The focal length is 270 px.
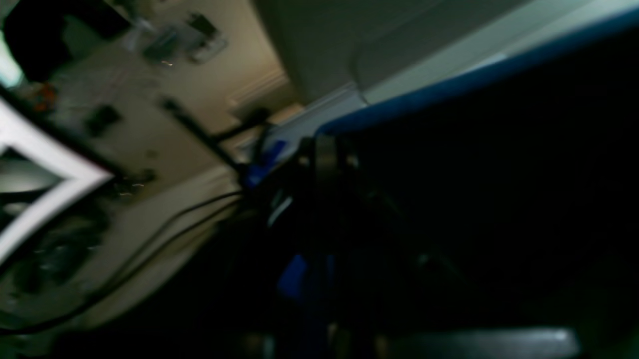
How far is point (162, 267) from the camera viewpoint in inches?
17.57

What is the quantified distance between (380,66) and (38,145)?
1.473ft

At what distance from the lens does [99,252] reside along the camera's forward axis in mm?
501

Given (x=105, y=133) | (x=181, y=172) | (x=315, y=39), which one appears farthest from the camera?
(x=105, y=133)

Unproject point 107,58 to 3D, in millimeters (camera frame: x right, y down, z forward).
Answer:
(-770, -440, 947)

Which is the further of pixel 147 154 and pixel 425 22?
pixel 147 154

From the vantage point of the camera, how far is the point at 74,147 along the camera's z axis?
0.849 ft

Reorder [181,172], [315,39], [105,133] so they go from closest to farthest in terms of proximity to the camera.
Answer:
[315,39]
[181,172]
[105,133]

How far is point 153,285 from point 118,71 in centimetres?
77.9

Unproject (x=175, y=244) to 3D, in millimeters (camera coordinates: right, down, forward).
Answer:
(-253, 106, 459)

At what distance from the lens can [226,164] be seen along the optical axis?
1.143 ft

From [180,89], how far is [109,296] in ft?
1.628

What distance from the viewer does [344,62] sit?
433 millimetres

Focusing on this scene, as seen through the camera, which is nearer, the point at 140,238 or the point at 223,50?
the point at 140,238

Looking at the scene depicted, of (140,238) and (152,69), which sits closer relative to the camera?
(140,238)

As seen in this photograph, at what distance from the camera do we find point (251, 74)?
635mm

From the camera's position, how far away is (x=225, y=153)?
1.104 ft

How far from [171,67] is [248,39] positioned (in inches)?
9.73

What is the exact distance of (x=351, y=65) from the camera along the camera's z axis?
1.448ft

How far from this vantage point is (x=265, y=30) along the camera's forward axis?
1.203 ft

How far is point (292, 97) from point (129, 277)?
1.417ft

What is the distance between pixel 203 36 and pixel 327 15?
59.4 cm

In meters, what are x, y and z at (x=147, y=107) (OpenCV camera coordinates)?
(-0.462, -0.196, 0.702)
